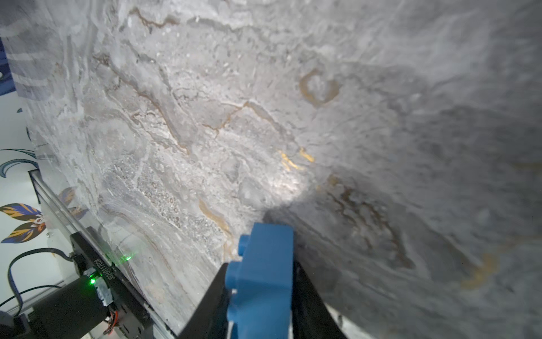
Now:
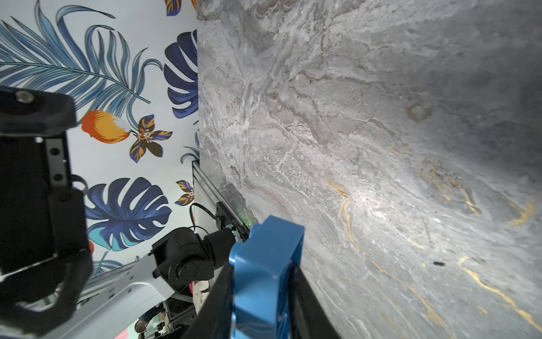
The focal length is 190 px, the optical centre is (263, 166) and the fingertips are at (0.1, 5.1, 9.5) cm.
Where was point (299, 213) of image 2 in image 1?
[174, 253]
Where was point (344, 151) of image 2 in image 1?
[216, 159]
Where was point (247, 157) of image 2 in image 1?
[94, 166]
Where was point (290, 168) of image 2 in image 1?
[151, 185]
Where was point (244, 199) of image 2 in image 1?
[105, 230]
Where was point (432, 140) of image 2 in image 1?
[342, 141]
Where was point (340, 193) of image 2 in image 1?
[220, 227]
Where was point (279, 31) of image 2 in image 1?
out of view
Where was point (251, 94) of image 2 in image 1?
[74, 57]
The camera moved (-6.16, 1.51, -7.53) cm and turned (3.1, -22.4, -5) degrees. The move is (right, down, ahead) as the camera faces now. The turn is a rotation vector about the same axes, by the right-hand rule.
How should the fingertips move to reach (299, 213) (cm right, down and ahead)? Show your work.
Same point in image 1: (174, 253)
Lens distortion: small
Corrected for the turn = (174, 253) rotated by (-3.1, 22.4, 5) degrees = (246, 252)
Shift in x = 246 - 299 = -53 px
Pixels from centre = 246 - 263 = -17 px
Depth = (focal length * move right - pixels from centre * move ahead) / shift = (190 * (-6.16) - (-17) * (-7.53)) / (-53) = (-1170.4 - 128.01) / (-53) = -1298.41 / (-53) = 24.5 cm
Right of the camera ~ 4.8 cm
Down from the camera ~ 5.7 cm
Offset = (right, down, depth) - fingertips = (4.8, 5.7, 24.5) - (0.1, 5.1, 9.5) = (4.7, 0.6, 15.0) cm
Between the fingers? no
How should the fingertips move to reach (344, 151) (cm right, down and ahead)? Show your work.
Same point in image 1: (216, 159)
Lens distortion: small
Corrected for the turn = (216, 159) rotated by (-3.1, 22.4, 5) degrees = (292, 169)
Shift in x = 292 - 344 = -52 px
Pixels from centre = 292 - 263 = 29 px
Depth = (focal length * move right - pixels from centre * move ahead) / shift = (190 * (-6.16) - 29 * (-7.53)) / (-52) = (-1170.4 - (-218.37)) / (-52) = -952.03 / (-52) = 18.3 cm
Right of the camera ~ 7.9 cm
Down from the camera ~ -1.3 cm
Offset = (right, down, depth) - fingertips = (7.9, -1.3, 18.3) - (0.1, 5.1, 9.5) = (7.8, -6.4, 8.8) cm
Between the fingers? no
